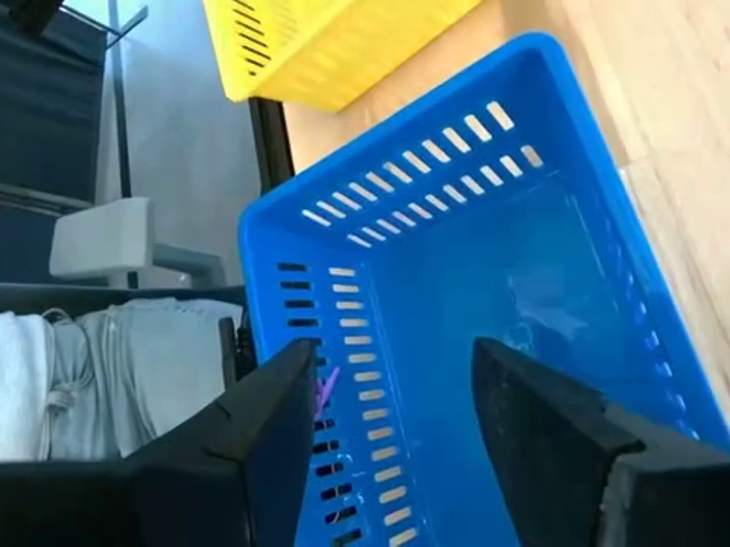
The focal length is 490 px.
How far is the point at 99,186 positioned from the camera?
2.096m

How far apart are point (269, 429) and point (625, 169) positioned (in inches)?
5.61

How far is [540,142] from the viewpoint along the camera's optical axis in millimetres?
151

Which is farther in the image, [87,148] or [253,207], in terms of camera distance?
[87,148]

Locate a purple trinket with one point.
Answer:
[323, 389]

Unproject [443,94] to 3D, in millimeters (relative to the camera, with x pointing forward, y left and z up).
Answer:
(132, -21, 48)

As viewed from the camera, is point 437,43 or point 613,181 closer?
point 613,181

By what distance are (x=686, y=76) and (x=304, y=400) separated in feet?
0.493

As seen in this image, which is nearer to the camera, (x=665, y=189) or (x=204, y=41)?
(x=665, y=189)

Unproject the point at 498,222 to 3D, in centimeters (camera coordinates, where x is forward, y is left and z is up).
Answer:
(17.6, -4.7, 1.8)

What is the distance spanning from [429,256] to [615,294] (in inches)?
2.58

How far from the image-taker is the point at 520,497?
8.3 cm

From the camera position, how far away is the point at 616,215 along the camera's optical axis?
0.105 meters

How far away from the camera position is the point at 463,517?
0.172m

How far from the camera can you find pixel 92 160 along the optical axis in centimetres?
206.8

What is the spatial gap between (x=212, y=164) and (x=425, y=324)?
5.289 feet

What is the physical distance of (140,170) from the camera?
6.339 feet

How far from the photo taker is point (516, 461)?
0.276 ft
